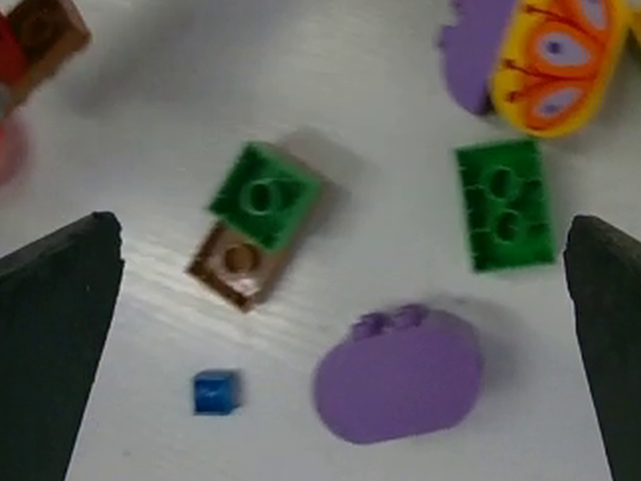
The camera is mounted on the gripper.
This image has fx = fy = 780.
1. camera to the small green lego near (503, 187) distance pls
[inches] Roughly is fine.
11 inches.
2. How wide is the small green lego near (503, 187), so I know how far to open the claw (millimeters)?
31 millimeters.
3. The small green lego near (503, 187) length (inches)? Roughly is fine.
2 inches.
